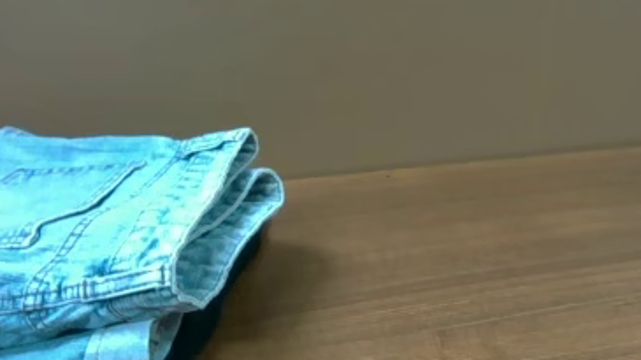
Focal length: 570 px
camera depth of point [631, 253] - 43.0 centimeters
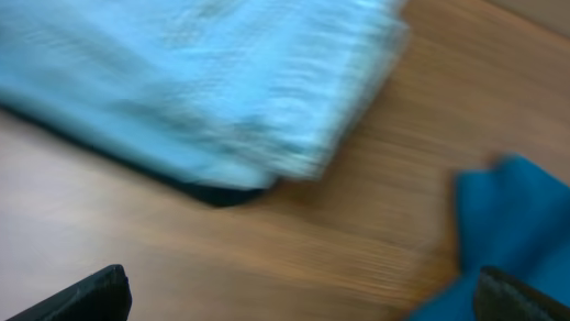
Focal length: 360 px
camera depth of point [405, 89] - 36.4 centimeters
